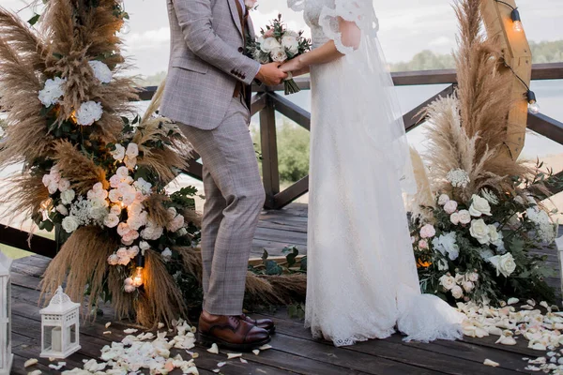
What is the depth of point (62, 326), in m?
2.318
